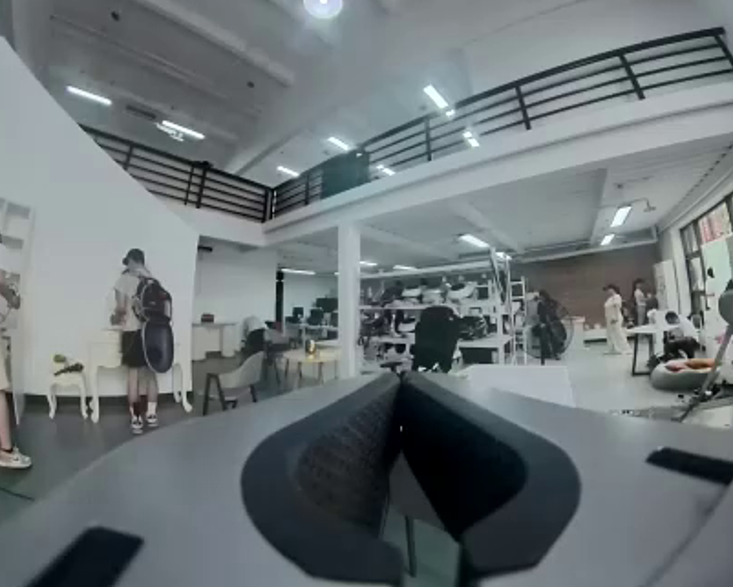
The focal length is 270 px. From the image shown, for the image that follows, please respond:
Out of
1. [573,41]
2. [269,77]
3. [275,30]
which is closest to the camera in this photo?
[573,41]

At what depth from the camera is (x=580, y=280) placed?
29.146 feet

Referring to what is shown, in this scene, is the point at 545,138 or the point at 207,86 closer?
the point at 545,138

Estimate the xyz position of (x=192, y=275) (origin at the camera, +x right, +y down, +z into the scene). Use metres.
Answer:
(-3.304, -0.240, 4.958)

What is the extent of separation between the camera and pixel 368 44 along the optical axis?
5900 mm

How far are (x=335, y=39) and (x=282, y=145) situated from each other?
4.521m

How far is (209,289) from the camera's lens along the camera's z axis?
9.155 metres

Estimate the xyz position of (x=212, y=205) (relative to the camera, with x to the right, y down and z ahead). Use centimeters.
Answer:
(-456.0, -239.6, 744.1)

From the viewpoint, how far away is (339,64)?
21.868 feet

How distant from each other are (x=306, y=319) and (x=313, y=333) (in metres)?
0.828

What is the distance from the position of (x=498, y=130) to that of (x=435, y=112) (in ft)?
4.821

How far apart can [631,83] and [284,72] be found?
9.815 m

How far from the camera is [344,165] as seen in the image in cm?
650.2

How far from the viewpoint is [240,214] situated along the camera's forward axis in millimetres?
8133

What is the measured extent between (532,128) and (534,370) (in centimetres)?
384.7

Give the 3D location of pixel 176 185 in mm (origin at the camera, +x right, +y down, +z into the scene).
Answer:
(-5348, -2727, 6622)

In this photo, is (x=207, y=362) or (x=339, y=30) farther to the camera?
(x=207, y=362)

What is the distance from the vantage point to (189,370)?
4.921 metres

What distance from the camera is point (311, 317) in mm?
13679

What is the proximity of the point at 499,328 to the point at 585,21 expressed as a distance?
6.059 metres

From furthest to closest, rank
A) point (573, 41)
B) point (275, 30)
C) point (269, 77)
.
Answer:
point (269, 77), point (275, 30), point (573, 41)

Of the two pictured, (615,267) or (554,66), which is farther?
(615,267)

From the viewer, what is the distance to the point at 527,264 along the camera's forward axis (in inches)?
404.29
